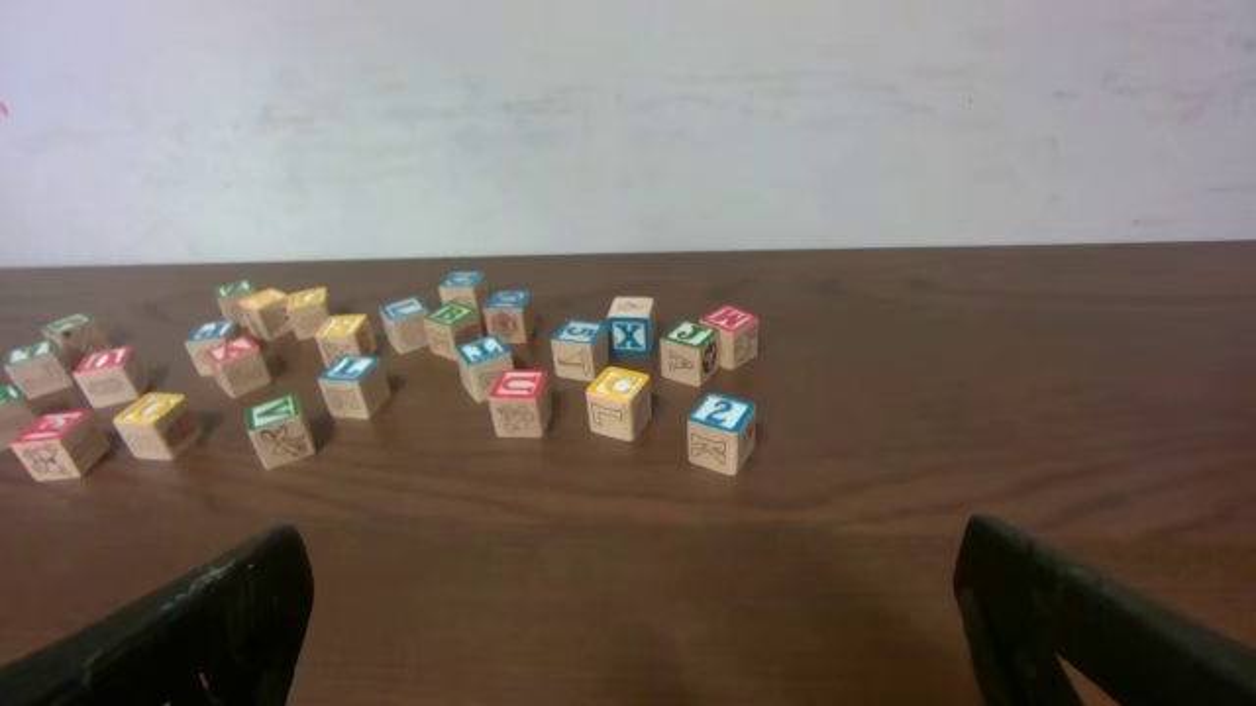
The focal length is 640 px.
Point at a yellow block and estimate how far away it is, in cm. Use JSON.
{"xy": [617, 385], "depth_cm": 37.5}
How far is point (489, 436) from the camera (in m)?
0.39
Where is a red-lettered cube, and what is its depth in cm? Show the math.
Position in the image: (521, 408)
Edges: (520, 371), (520, 436)
Span in pixels = 436 - 371 = 65 px
Actual span ≈ 3.9 cm
Depth = focal length × actual span / span in pixels = 640 × 3.9 / 65 = 38.4 cm
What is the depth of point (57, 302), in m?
0.62
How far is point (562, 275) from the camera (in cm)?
58.8
